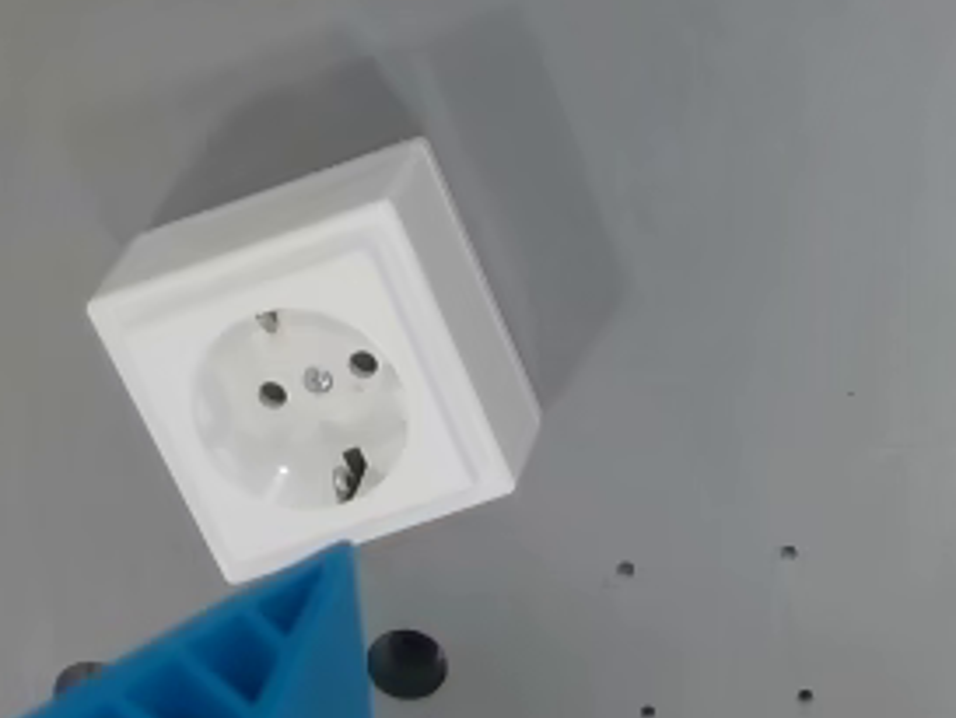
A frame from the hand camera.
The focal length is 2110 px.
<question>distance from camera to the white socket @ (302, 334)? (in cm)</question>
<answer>40.1</answer>
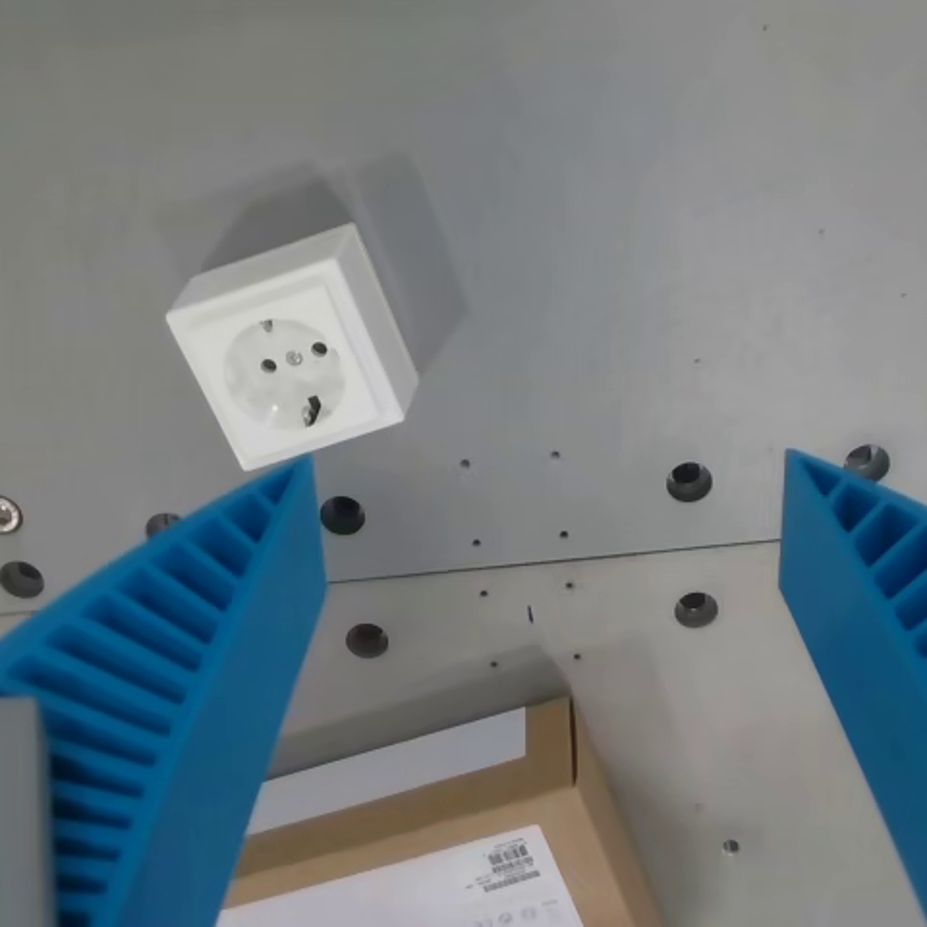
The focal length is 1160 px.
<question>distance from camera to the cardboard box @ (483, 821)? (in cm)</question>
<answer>45.8</answer>
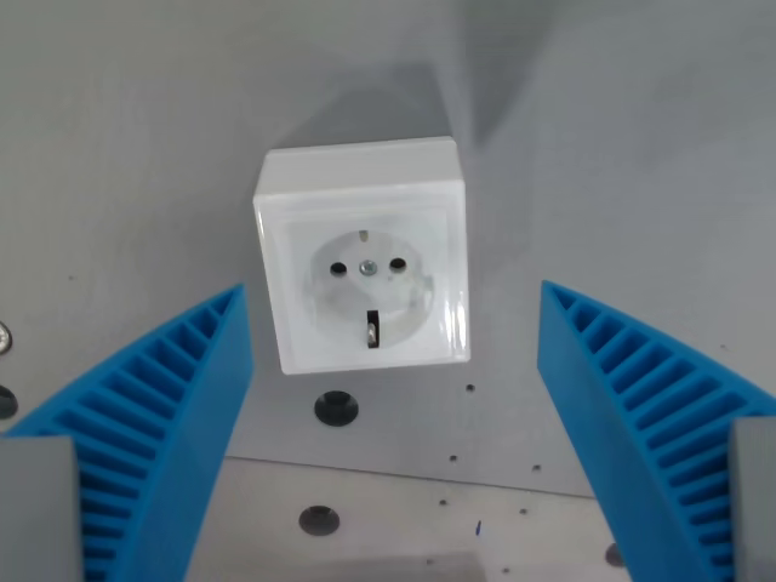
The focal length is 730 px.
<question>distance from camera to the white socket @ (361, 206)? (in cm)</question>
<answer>21.1</answer>
